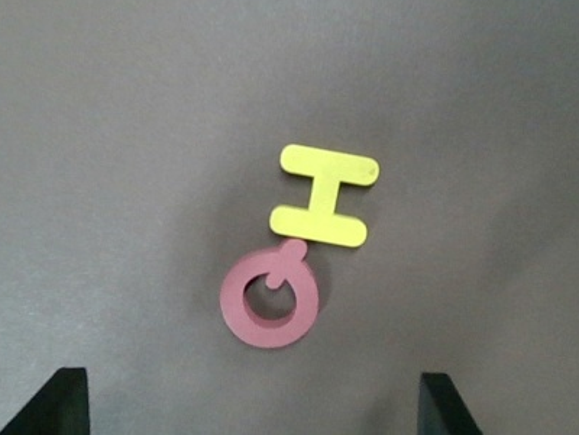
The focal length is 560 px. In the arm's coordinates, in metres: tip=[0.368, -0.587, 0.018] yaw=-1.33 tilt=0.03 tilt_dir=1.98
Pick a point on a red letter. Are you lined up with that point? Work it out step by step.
Red letter: pixel (269, 297)
Where the gripper would land: (262, 360)
Error right in the picture ≈ 0.003 m
Error up in the picture ≈ 0.022 m
Picture right, in the arm's axes = (cos(yaw), sin(yaw)) = (cos(-1.33), sin(-1.33)) = (0.238, -0.971)
Picture up, in the arm's axes = (-sin(yaw), cos(yaw)) = (0.971, 0.238)
Move = error right · picture right + error up · picture up = 0.003 · (0.238, -0.971) + 0.022 · (0.971, 0.238) = (0.022, 0.002) m
Target = tip + move = (0.368, -0.587) + (0.022, 0.002) = (0.390, -0.585) m
Length of the move = √(0.022² + 0.002²) = 0.022 m
Lined up (within 0.02 m)? 0.022 ≥ 0.02, so no
